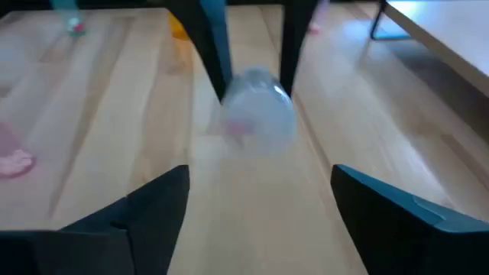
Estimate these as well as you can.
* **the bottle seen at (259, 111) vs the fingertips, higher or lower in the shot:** Higher
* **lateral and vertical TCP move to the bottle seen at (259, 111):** Left: 0.003 meters and up: 0.029 meters
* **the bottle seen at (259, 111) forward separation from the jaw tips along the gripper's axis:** 0.006 meters
